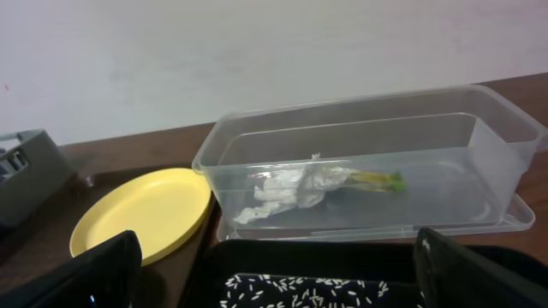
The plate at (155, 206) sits 13.9 inches from the gripper's fingertips.
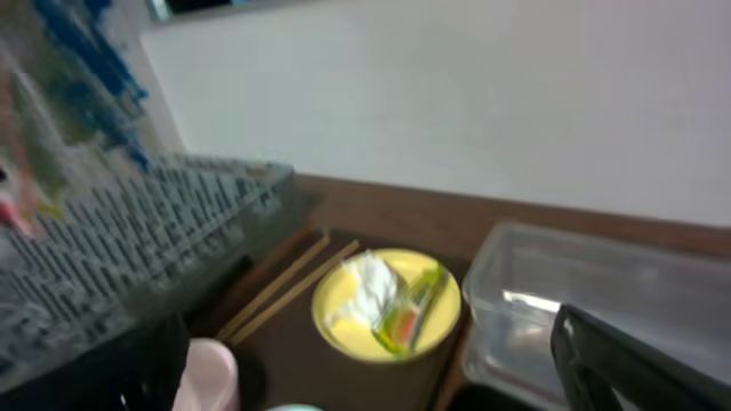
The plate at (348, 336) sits 14.6 inches from the gripper's fingertips.
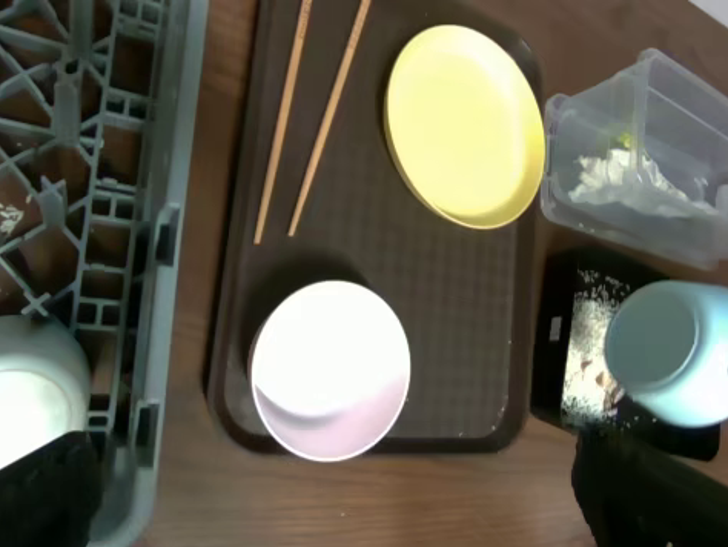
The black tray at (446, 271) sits 14.4 inches from the gripper's fingertips.
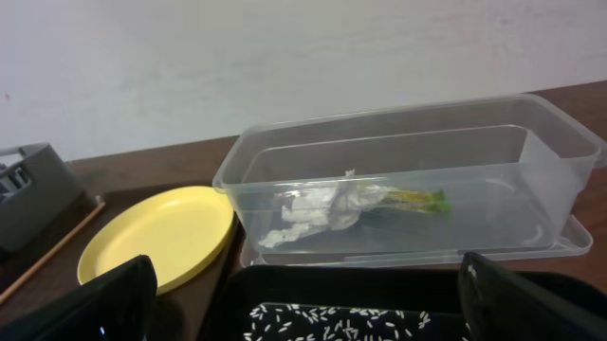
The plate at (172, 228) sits 13.9 inches from the gripper's fingertips.
